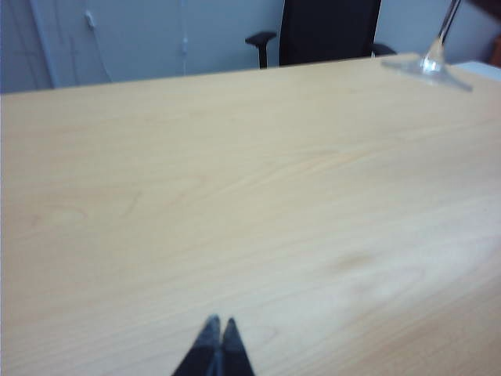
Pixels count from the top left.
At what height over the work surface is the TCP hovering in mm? 135 mm.
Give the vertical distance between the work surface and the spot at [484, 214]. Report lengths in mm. 0 mm.
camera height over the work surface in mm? 220 mm.
